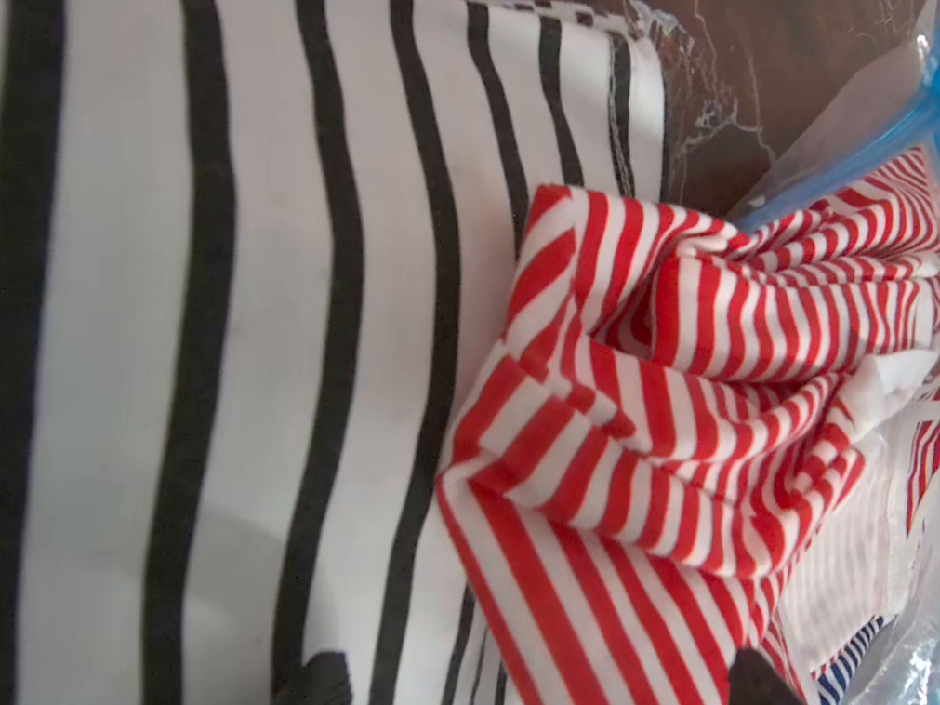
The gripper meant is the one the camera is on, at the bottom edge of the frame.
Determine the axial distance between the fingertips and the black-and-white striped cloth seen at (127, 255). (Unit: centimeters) 0.5 cm.
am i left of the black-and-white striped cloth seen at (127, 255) No.
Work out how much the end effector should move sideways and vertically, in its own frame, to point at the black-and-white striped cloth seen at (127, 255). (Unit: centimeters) 4.7 cm left / 6.3 cm up.
